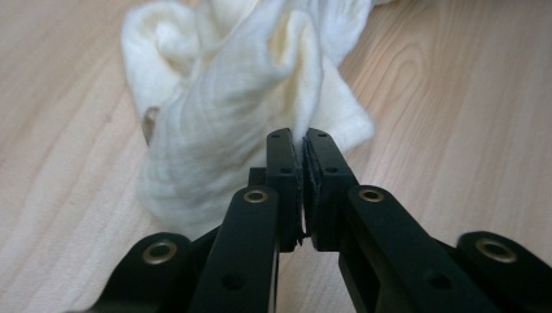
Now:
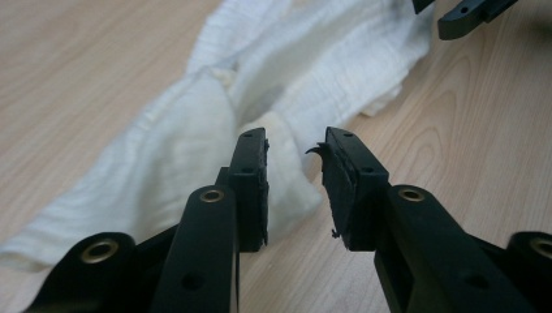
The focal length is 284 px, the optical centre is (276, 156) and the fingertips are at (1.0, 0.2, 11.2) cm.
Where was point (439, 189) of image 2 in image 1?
[423, 105]
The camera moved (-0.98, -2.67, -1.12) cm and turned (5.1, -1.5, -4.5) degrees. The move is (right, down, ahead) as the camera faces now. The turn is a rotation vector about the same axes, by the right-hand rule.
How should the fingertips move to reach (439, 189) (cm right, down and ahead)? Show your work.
Same point in image 1: (423, 105)
Lens distortion: small
Corrected for the turn = (423, 105) rotated by (-5.1, 1.5, 4.5) degrees = (434, 142)
Shift in y = 142 - 189 = -47 px
Pixels from centre = 142 - 156 = -14 px
Depth = (focal length * move down - pixels from centre * move ahead) / shift = (284 * (-2.67) - (-14) * (-1.12)) / (-47) = (-758.28 - 15.68) / (-47) = -773.96 / (-47) = 16.5 cm
Right of the camera = (x - centre x) * depth / focal length = (439 - 276) * 16.5 / 284 = 9.5 cm
Down from the camera = (y - centre y) * depth / focal length = (189 - 156) * 16.5 / 284 = 1.9 cm
From the fingertips = (right, down, depth) - fingertips = (9.5, 1.9, 16.5) - (1.0, 0.2, 11.2) = (8.5, 1.7, 5.3) cm
Between the fingers? no
